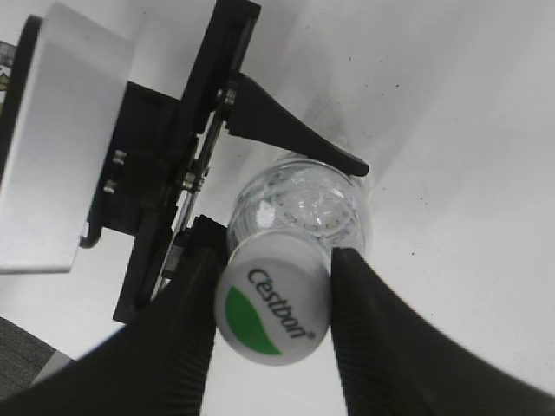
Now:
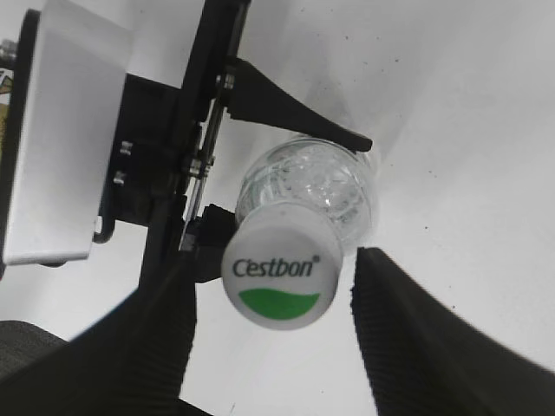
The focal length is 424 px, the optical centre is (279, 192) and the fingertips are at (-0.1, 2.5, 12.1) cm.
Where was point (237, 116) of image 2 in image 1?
[235, 133]
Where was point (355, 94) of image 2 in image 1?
[354, 114]
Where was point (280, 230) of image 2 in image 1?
[272, 261]
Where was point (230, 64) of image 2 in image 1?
[232, 79]
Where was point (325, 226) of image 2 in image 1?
[316, 256]
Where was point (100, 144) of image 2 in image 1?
[92, 155]
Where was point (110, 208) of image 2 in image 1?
[98, 215]
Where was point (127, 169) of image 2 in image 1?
[118, 179]
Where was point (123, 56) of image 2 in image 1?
[123, 69]
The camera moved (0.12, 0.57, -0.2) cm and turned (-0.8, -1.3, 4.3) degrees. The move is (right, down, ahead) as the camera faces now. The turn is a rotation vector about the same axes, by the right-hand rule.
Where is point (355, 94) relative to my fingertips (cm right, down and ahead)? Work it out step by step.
In image 1: (354, 114)
Lens distortion: small
Corrected for the turn = (354, 114) rotated by (0.8, 1.3, -4.3) degrees = (358, 102)
Parallax in y = 102 - 94 = 8 px, too small to triangulate
Depth ≈ 26.0 cm
Right of the camera = (x - centre x) * depth / focal length = (355 - 279) * 26.0 / 424 = 4.7 cm
Down from the camera = (y - centre y) * depth / focal length = (94 - 192) * 26.0 / 424 = -6.0 cm
From the fingertips = (right, down, depth) - fingertips = (4.7, -6.0, 26.0) - (-0.1, 2.5, 12.1) = (4.8, -8.5, 13.9) cm
Would the fingertips close on that exact spot? no
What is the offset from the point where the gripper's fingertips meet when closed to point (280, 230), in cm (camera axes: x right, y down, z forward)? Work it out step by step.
In image 1: (272, 261)
Lens distortion: small
Corrected for the turn = (272, 261) rotated by (0.8, 1.3, -4.3) degrees = (287, 255)
Parallax in y = 255 - 230 = 25 px
Pixels from centre = 255 - 192 = 63 px
Depth = (focal length * move down - pixels from centre * move ahead) / parallax = (424 * 0.57 - 63 * (-0.2)) / 25 = (241.68 - (-12.6)) / 25 = 254.28 / 25 = 10.2 cm
Right of the camera = (x - centre x) * depth / focal length = (280 - 279) * 10.2 / 424 = 0.0 cm
Down from the camera = (y - centre y) * depth / focal length = (230 - 192) * 10.2 / 424 = 0.9 cm
From the fingertips = (right, down, depth) - fingertips = (0.0, 0.9, 10.2) - (-0.1, 2.5, 12.1) = (0.1, -1.6, -1.9) cm
Would the fingertips close on that exact spot? no
